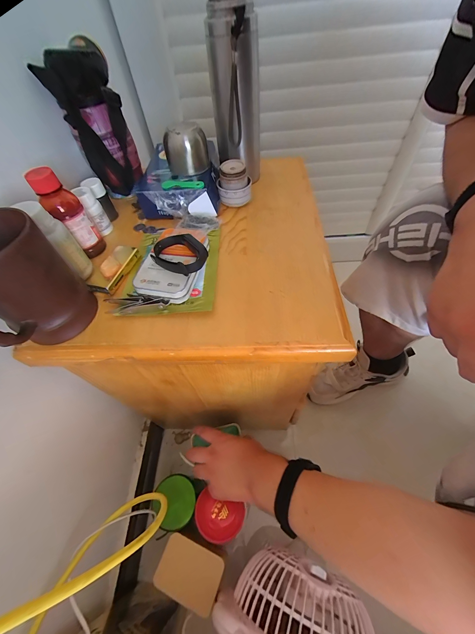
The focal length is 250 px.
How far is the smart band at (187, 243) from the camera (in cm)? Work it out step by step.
Endpoints: (151, 254), (208, 254)
Actual size ≈ 6.8 cm
Size in the image = 208 - 151 = 57 px
Distance from the camera = focal length * actual size / size in the image = 250 * 6.8 / 57 = 29.8 cm
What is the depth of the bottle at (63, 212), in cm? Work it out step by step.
Endpoints: (30, 169), (104, 250)
Actual size ≈ 13.7 cm
Size in the image = sqrt((104 - 30)^2 + (250 - 169)^2) = 110 px
Distance from the camera = focal length * actual size / size in the image = 250 * 13.7 / 110 = 31.1 cm
